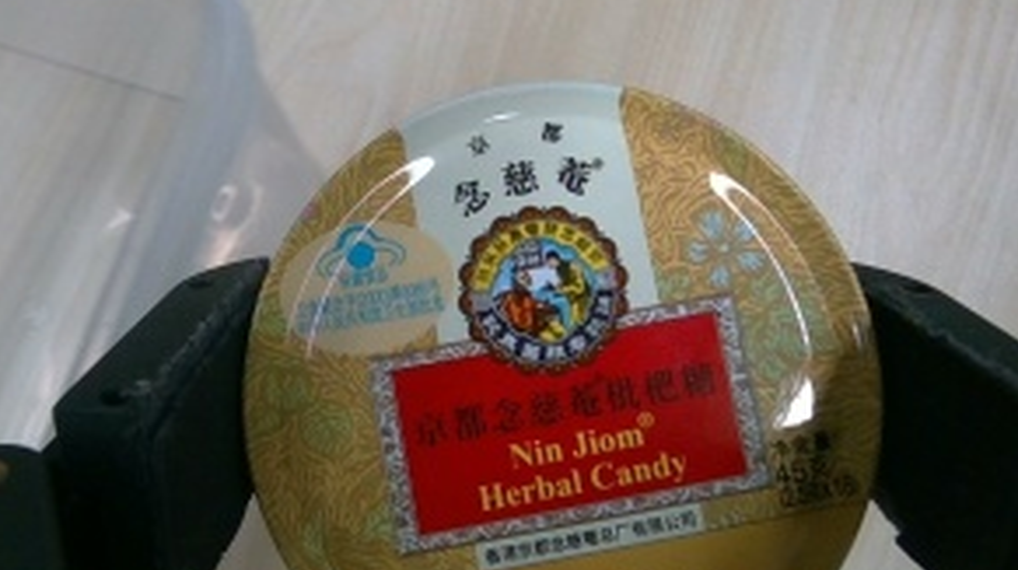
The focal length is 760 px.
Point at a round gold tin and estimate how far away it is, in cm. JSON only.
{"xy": [564, 379], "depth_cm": 8.0}
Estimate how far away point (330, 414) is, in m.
0.08
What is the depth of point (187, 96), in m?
0.23
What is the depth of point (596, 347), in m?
0.08
